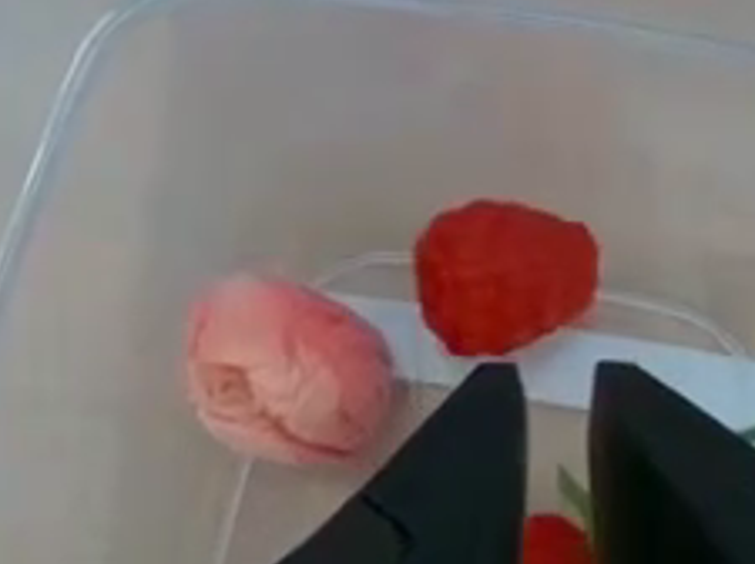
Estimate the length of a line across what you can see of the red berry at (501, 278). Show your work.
True size: about 2.9 cm
Edge pixels: (414, 278), (598, 278)
Size in the image = 598 - 414 = 184 px
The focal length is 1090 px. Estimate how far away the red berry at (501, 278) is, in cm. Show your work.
Depth = focal length * true size / size in the image = 1090 * 2.9 / 184 = 17.2 cm
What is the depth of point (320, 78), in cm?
19.8
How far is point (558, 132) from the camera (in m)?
0.191
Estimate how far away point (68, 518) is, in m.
0.172
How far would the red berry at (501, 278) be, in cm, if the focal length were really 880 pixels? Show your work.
Depth = focal length * true size / size in the image = 880 * 2.9 / 184 = 13.9 cm
